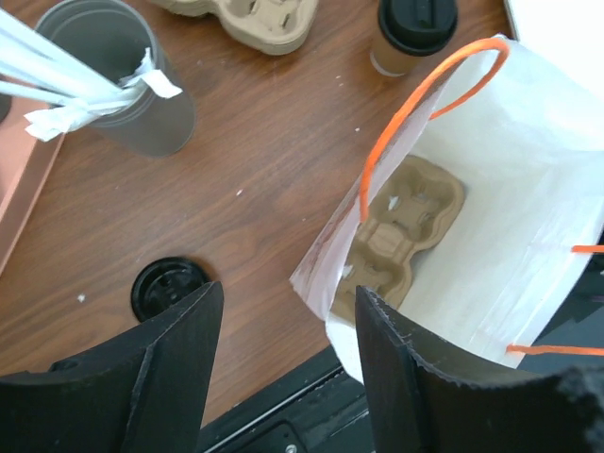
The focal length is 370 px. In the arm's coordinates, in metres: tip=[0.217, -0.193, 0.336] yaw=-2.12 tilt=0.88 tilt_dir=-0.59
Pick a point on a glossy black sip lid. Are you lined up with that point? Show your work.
Glossy black sip lid: pixel (418, 27)
Where the gripper would land if lowered straight down: (283, 257)
Offset right in the picture ≈ 0.138 m
Offset up in the picture ≈ 0.245 m
Picture right, in the arm's axes = (cos(yaw), sin(yaw)) = (cos(-2.12), sin(-2.12)) = (-0.522, -0.853)
Picture up, in the arm's axes = (-sin(yaw), cos(yaw)) = (0.853, -0.522)
Move = offset right × picture right + offset up × picture up = 0.138 × (-0.522, -0.853) + 0.245 × (0.853, -0.522) = (0.137, -0.246) m
Goal = tip + move = (0.217, -0.193) + (0.137, -0.246) = (0.354, -0.439) m
Length of the move = √(0.137² + (-0.246)²) = 0.282 m
Lined up (within 0.02 m)? 0.282 ≥ 0.02, so no
